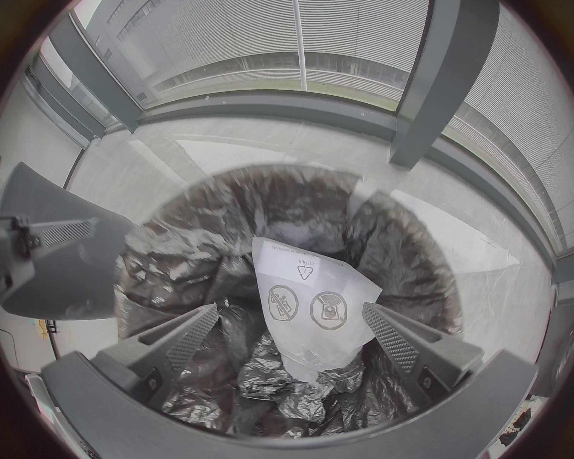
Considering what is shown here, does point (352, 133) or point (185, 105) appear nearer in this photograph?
point (352, 133)

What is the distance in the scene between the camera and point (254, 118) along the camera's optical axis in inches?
17.36

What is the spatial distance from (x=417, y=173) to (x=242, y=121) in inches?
21.69

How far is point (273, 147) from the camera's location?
15.27 inches

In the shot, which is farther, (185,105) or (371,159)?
(185,105)

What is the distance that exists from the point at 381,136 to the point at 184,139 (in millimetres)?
689

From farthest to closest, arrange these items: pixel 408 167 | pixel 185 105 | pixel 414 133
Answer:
pixel 185 105
pixel 408 167
pixel 414 133

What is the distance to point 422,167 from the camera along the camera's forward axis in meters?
0.30

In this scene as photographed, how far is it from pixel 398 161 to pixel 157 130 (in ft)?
3.51

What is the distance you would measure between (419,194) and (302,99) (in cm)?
40.2

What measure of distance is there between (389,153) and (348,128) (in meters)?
0.13

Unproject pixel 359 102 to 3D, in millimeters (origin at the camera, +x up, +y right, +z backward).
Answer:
(352, 203, -327)

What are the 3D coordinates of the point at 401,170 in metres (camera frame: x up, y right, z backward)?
(0.145, 0.285, -0.310)

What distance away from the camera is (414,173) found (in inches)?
11.91

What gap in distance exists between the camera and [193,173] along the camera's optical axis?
1.368 ft

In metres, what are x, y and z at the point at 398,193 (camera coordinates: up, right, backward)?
(0.082, 0.257, -0.298)

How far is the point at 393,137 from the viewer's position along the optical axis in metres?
0.32

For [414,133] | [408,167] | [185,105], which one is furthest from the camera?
[185,105]

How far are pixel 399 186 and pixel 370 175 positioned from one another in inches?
2.98

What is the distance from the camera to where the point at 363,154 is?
0.34 m

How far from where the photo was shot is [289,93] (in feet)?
1.23

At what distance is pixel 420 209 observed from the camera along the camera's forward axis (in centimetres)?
28.0
